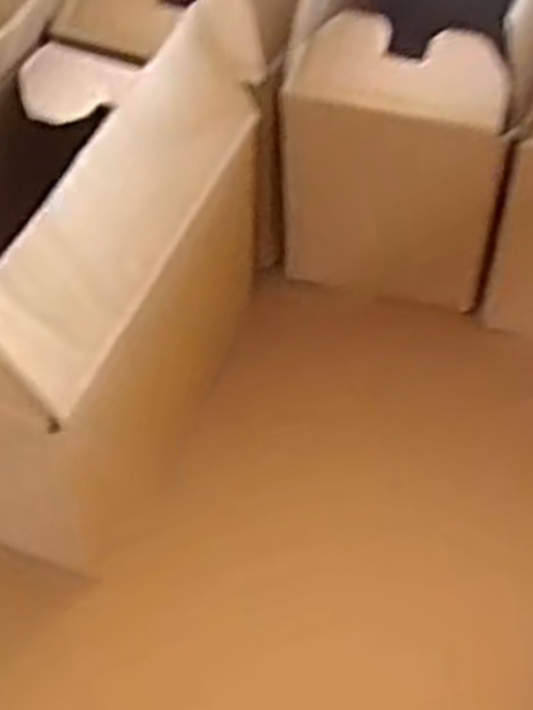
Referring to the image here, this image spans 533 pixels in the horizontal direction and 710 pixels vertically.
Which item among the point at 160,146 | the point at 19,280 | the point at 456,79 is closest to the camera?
the point at 19,280

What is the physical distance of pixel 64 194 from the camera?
473mm

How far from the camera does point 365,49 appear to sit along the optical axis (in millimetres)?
611

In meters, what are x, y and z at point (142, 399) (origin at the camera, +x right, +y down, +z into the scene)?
(-0.064, 0.025, 0.547)

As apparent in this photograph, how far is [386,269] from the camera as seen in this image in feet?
2.299

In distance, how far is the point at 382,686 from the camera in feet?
2.555

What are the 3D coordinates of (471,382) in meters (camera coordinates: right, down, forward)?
(0.144, 0.019, 0.714)

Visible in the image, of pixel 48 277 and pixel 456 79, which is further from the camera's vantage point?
pixel 456 79

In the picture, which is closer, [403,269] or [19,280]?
[19,280]

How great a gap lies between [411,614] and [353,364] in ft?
0.677

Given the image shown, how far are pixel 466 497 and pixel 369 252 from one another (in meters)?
0.194

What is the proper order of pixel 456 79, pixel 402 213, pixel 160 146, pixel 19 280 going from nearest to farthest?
pixel 19 280
pixel 160 146
pixel 456 79
pixel 402 213

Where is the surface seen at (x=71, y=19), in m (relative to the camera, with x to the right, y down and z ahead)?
(-0.108, -0.185, 0.627)

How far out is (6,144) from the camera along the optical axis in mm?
556

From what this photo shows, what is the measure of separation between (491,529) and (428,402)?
11.4cm

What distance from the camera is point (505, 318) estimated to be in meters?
0.689

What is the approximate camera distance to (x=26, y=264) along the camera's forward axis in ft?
1.482

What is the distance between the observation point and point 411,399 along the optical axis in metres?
0.729

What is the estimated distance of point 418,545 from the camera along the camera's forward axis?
76.0 cm

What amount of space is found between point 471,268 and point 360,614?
283 mm

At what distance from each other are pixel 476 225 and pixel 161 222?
229mm

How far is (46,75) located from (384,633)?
1.508 ft

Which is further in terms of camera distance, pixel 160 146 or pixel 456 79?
pixel 456 79
